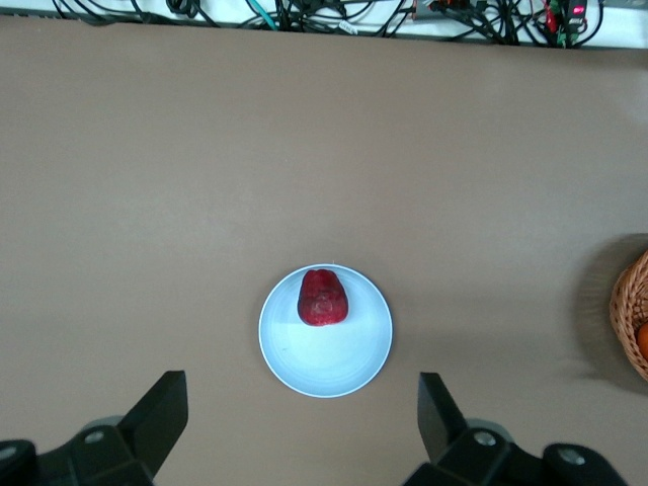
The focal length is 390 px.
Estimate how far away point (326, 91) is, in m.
0.61
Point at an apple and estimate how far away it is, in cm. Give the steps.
Pixel: (322, 296)
Endpoints: (322, 269), (322, 325)
Apparent size = 325 - 269 = 56 px
Actual size: about 7.6 cm
Distance from the camera = focal length * actual size / apparent size = 390 * 7.6 / 56 = 52.9 cm
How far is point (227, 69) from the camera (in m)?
0.61
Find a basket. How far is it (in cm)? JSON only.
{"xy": [630, 315], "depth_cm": 56.0}
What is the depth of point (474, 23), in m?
0.59
